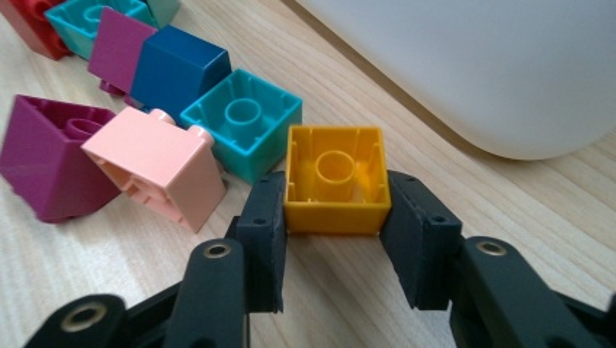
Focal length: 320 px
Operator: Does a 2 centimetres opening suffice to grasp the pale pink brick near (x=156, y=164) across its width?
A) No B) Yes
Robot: A) No
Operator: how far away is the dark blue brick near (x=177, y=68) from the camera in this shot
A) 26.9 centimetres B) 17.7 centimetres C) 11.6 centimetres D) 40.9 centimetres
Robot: C) 11.6 centimetres
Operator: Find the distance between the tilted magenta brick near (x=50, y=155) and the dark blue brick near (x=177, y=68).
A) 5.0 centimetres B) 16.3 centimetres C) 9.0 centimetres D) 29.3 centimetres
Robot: A) 5.0 centimetres
